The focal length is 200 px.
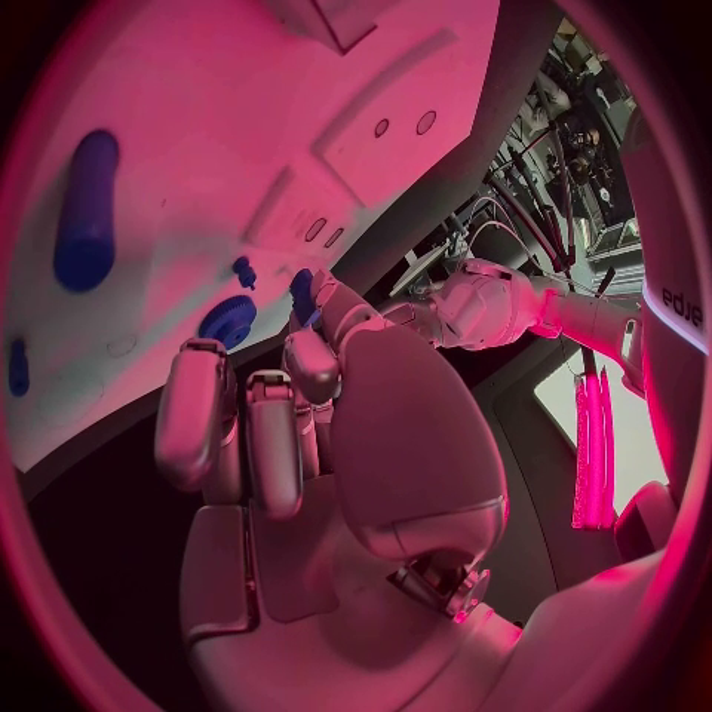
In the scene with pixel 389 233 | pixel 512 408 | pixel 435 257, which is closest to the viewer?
pixel 389 233

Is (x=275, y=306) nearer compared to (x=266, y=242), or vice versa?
(x=266, y=242)

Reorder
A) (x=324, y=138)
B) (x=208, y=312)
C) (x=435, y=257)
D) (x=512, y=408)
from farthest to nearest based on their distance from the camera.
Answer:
(x=512, y=408) → (x=435, y=257) → (x=208, y=312) → (x=324, y=138)

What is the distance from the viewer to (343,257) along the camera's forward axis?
0.27m

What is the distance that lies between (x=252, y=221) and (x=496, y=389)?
9.730 ft

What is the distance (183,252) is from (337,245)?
0.543 feet

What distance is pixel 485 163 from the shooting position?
297mm

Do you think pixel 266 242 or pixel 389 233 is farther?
pixel 389 233

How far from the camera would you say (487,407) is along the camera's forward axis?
2.15 meters

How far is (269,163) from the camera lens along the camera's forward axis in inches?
3.32

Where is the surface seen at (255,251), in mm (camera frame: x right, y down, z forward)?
(-73, -65, 137)

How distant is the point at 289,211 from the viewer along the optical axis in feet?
0.40

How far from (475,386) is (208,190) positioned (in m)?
3.25

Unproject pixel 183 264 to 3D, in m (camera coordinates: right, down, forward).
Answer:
(-0.101, -0.044, 0.091)

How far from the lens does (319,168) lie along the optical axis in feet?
0.36

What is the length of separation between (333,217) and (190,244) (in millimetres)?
118

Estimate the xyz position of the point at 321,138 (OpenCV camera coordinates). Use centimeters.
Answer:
(-1.7, -10.2, 9.0)

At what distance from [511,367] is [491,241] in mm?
1915

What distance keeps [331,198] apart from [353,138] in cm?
4.7

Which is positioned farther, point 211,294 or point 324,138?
point 211,294

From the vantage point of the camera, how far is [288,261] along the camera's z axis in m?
0.18

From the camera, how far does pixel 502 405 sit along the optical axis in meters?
1.96

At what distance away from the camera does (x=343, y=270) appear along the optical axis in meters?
0.32
